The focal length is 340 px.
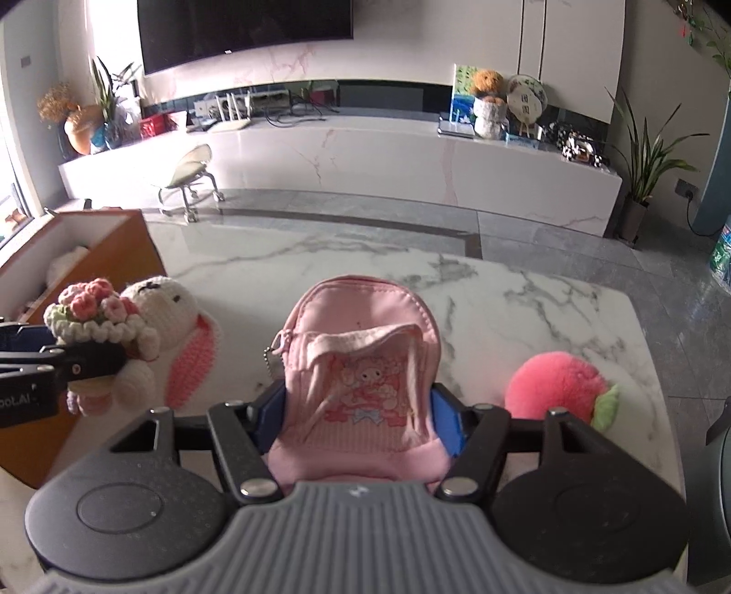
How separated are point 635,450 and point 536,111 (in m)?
1.416

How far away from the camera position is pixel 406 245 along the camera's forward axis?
1168 mm

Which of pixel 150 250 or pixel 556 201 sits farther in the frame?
pixel 556 201

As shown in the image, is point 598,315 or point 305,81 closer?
point 598,315

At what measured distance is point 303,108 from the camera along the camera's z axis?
1497mm

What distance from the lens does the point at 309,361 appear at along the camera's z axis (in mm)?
128

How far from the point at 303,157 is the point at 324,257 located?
3.764 feet

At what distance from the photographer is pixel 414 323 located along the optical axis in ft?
0.448

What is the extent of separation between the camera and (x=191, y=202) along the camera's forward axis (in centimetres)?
141.2

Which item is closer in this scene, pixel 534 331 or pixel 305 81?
pixel 534 331

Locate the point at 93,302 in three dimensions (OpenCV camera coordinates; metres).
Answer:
(-0.140, -0.002, 0.140)

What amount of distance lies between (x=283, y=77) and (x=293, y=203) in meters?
0.675

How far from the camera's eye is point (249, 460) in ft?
0.214

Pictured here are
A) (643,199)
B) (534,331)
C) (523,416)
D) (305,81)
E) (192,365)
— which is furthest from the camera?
(305,81)

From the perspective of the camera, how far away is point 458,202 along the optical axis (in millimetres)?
1368

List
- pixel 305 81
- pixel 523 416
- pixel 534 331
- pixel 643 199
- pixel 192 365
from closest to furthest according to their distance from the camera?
pixel 192 365
pixel 523 416
pixel 534 331
pixel 643 199
pixel 305 81

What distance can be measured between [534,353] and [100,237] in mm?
531

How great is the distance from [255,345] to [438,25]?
58.77 inches

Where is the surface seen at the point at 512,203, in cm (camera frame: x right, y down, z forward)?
(64.2, -44.0, 129.9)

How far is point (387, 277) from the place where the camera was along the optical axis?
0.394 meters

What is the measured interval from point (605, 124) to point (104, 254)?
1.826m

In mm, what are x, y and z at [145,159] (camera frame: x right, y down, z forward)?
(-1198, -824, 1505)

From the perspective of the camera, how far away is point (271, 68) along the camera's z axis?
1329 millimetres
